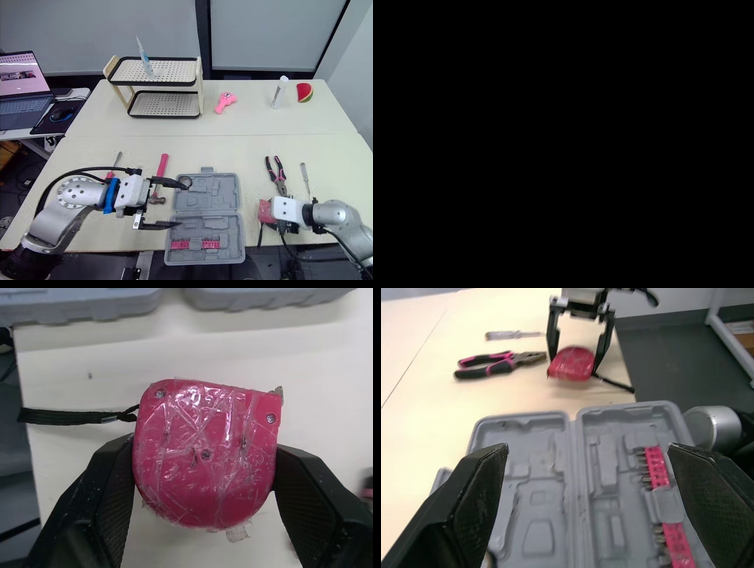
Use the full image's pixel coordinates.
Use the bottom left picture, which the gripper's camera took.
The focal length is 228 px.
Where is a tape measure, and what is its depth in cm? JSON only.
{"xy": [203, 457], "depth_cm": 8.3}
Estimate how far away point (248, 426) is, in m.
0.088
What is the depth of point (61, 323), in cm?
11.7
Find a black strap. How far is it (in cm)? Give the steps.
Location: (70, 416)
Edges: (18, 417), (133, 413)
Apparent size = sqrt((133 - 18)^2 + (417 - 413)^2) = 115 px
Real size: about 5.6 cm
Depth = focal length * real size / apparent size = 228 * 5.6 / 115 = 11.1 cm
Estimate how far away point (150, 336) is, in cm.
12.5
